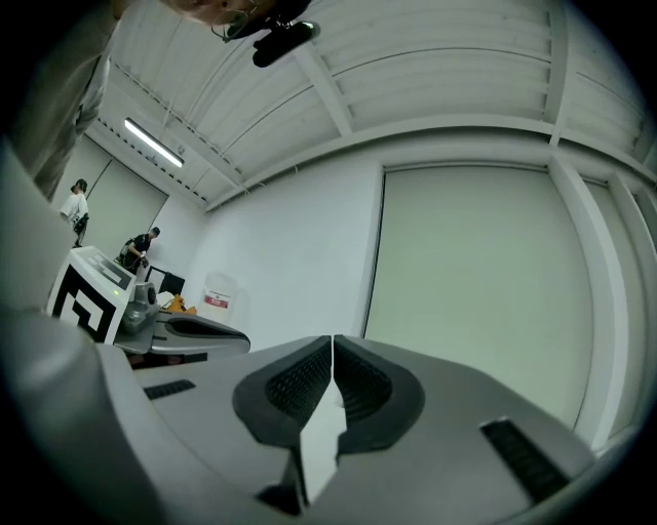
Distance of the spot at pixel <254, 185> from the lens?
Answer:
Approx. 2.006 m
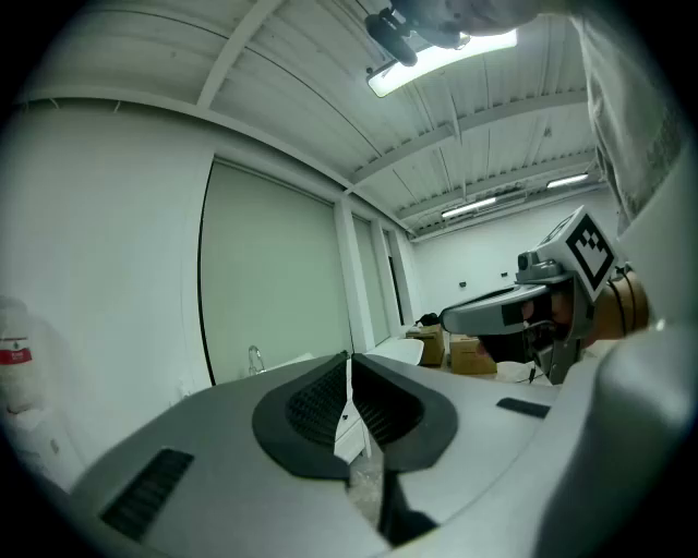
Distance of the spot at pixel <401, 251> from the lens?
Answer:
Approx. 3.650 m
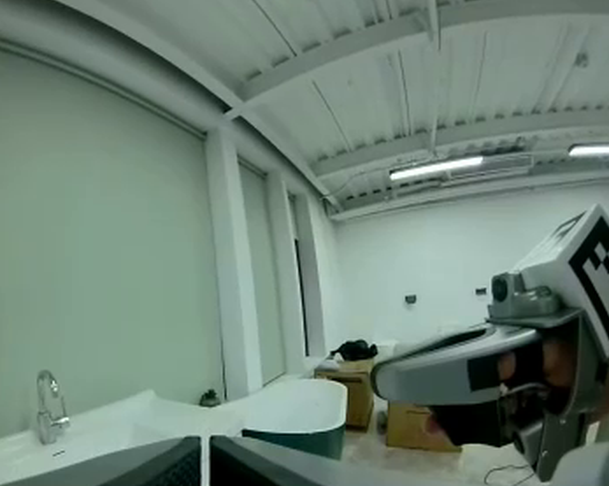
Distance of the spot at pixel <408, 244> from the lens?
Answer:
Approx. 4.717 m
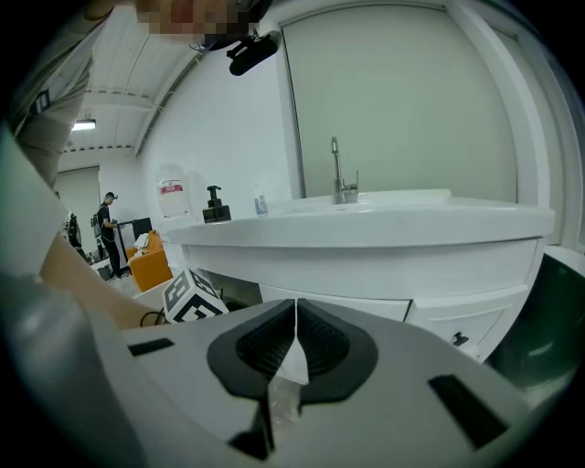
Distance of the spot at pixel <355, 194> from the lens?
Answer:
Approx. 0.544 m
